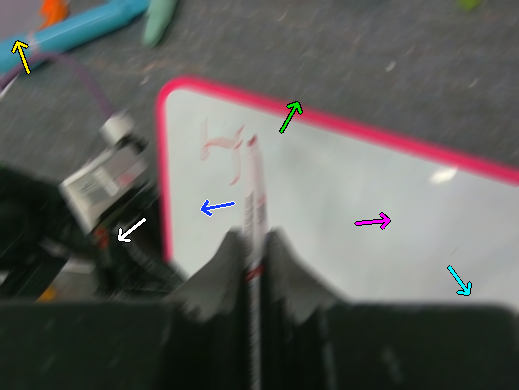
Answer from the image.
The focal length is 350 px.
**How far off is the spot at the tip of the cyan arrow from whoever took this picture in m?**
Roughly 0.222 m from the viewpoint.

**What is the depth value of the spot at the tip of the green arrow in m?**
It's 0.446 m away.

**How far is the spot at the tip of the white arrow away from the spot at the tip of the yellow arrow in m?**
It comes to 0.374 m.

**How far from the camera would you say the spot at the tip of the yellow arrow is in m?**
Estimated at 0.476 m.

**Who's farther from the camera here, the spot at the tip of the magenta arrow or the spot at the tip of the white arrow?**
Probably the spot at the tip of the white arrow.

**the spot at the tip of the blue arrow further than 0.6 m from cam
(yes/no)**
No

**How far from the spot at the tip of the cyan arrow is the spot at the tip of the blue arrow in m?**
It comes to 0.191 m.

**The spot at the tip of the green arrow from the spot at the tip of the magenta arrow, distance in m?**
~0.269 m

